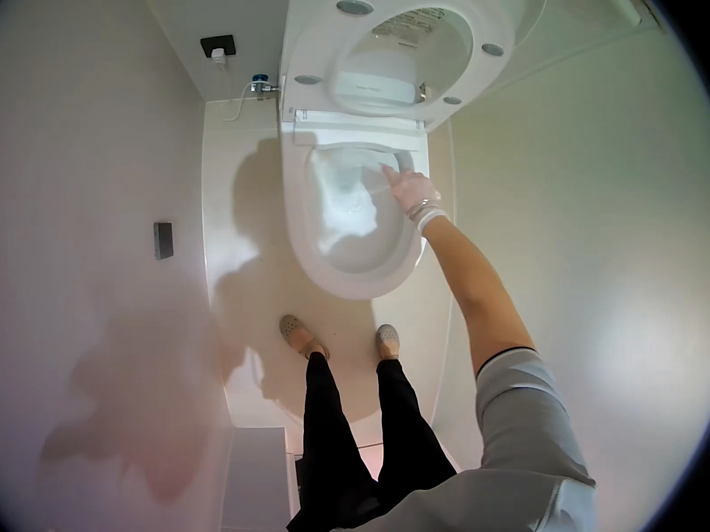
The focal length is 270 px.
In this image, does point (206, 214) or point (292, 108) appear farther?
point (206, 214)

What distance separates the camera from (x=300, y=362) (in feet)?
3.481

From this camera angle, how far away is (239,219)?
0.931 meters

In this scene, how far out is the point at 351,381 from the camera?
1.178 meters

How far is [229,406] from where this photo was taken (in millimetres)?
1059

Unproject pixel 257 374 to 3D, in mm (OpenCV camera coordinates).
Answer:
(-406, 470, 1048)

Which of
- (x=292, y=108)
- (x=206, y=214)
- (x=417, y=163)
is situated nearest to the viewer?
(x=292, y=108)

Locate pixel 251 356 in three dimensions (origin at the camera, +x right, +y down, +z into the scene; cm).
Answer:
(-42.2, 38.1, 102.9)

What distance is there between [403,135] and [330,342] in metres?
0.842

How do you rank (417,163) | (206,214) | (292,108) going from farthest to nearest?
1. (206,214)
2. (417,163)
3. (292,108)

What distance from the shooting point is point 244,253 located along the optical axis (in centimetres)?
95.5

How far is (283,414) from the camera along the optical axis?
111.4 centimetres

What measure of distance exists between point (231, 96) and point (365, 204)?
0.681m

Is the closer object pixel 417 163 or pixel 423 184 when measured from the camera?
pixel 423 184

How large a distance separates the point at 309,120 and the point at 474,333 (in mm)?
518

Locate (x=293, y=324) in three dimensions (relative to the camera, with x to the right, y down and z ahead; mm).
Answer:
(-239, 228, 1028)

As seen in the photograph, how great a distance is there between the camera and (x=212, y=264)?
92.3cm

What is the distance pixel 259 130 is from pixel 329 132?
1.622 ft

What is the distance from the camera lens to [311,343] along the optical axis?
1.033m

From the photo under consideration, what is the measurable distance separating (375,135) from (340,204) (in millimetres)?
260

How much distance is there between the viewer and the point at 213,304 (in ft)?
3.099

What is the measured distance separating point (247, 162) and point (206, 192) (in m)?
0.194
